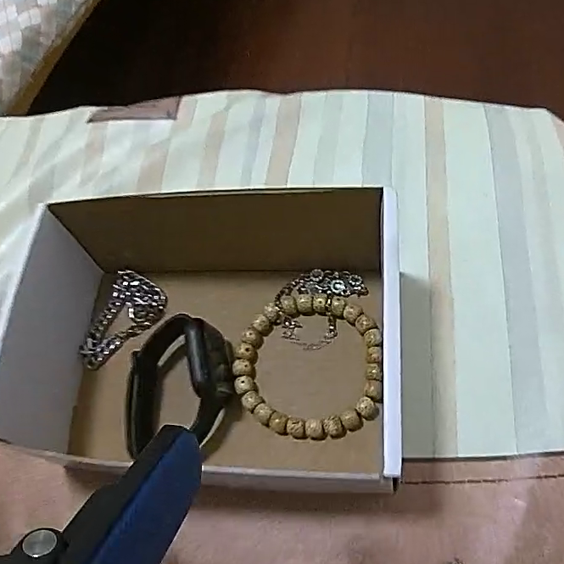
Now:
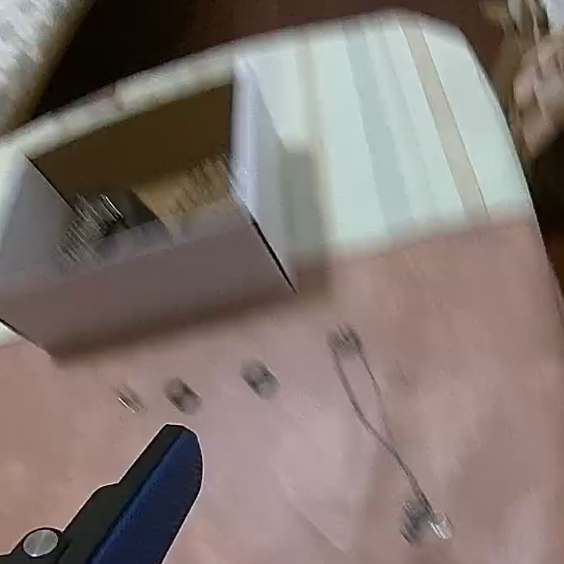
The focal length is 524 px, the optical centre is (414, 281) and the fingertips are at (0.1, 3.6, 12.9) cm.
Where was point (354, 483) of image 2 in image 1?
out of view
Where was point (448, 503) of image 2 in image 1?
out of view
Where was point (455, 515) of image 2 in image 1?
out of view
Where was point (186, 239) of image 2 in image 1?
[301, 474]
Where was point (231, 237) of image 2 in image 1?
[356, 480]
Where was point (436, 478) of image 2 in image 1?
out of view
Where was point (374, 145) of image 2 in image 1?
[513, 311]
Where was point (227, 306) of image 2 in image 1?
[312, 495]
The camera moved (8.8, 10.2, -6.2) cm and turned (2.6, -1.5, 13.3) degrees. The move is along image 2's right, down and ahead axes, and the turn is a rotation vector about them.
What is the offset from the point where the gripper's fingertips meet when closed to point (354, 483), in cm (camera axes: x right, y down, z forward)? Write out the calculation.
Same point in image 1: out of view, so can't triangulate
Depth by eye: about 22.8 cm
Right of the camera: about -2.8 cm
Down from the camera: about 9.3 cm
From the fingertips = (right, down, depth) - fingertips = (-2.8, 9.3, 22.8) - (0.1, 3.6, 12.9) = (-2.9, 5.7, 9.9) cm
Is that point where the fingertips would close? no
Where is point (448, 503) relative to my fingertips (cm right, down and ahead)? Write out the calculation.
Same point in image 1: out of view, so can't triangulate
Depth by eye: about 22.0 cm
Right of the camera: about 1.5 cm
Down from the camera: about 9.9 cm
From the fingertips = (right, down, depth) - fingertips = (1.5, 9.9, 22.0) - (0.1, 3.6, 12.9) = (1.4, 6.3, 9.1) cm
Is that point where the fingertips would close? no
